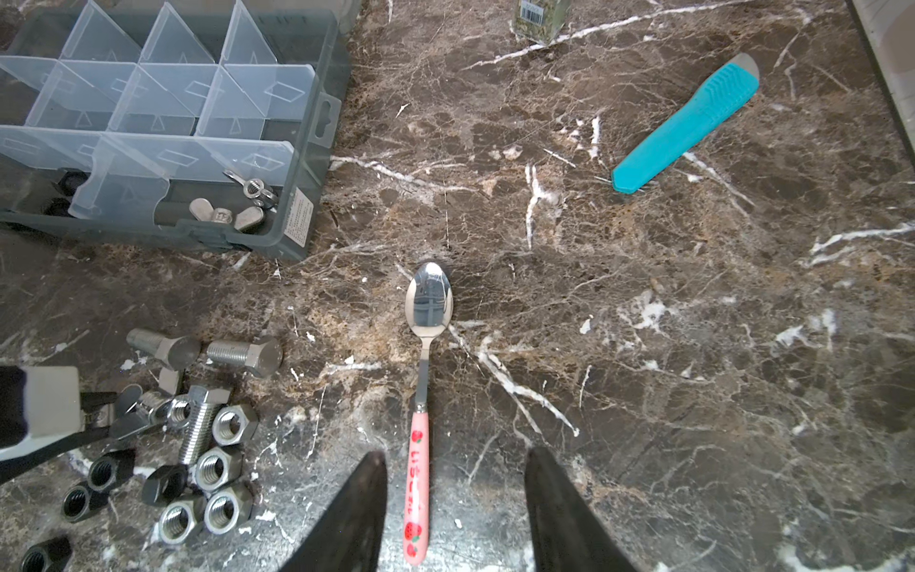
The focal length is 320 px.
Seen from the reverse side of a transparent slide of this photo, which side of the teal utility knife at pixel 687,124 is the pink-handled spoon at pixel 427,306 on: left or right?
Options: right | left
right
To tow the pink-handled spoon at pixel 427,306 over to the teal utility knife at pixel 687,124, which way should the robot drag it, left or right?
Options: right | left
right
